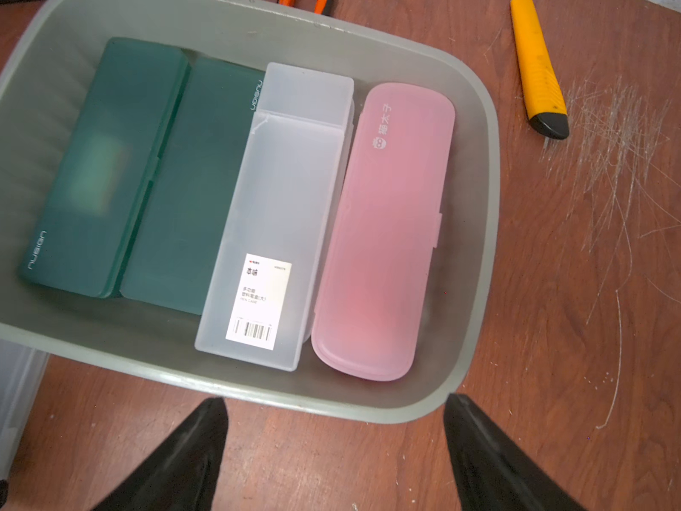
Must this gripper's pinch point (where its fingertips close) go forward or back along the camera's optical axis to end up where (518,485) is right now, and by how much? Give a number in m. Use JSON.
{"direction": "back", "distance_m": 0.029}

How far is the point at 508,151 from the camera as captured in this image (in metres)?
0.287

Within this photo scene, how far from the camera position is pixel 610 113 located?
12.00 inches

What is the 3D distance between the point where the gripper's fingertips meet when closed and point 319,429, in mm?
161

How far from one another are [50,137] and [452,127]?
32.3cm

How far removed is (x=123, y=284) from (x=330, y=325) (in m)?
0.157

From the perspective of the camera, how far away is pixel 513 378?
0.834ft

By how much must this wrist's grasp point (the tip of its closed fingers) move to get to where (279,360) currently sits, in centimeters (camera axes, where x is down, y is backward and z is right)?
(1.6, -9.7, -4.1)

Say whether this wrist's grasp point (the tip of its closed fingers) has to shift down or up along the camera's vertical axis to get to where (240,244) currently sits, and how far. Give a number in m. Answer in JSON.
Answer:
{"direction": "up", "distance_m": 0.057}

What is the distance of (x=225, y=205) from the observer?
0.233 m

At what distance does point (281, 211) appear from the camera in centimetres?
21.2

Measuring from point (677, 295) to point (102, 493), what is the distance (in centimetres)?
52.7

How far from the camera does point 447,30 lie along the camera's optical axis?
0.301 metres

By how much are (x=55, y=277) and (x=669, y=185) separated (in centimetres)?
56.4

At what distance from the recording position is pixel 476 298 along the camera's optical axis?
7.62 inches

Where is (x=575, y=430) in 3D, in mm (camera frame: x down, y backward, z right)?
(143, -253, 207)

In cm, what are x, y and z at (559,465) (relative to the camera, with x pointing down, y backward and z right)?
(16.8, -24.7, 18.8)

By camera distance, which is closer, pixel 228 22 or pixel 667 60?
pixel 228 22

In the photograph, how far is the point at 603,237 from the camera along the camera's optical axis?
0.927ft

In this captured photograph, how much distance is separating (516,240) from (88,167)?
371mm

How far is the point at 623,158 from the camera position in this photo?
29.8 cm

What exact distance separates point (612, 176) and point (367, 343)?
30.6cm

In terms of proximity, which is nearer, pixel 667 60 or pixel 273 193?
pixel 273 193

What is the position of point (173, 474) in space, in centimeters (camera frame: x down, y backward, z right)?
(4.8, -6.8, -3.9)

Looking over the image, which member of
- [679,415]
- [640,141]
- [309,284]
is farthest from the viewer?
[640,141]

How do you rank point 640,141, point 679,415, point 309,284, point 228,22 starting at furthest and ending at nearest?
point 640,141 > point 679,415 > point 228,22 > point 309,284

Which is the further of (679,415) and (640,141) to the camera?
(640,141)
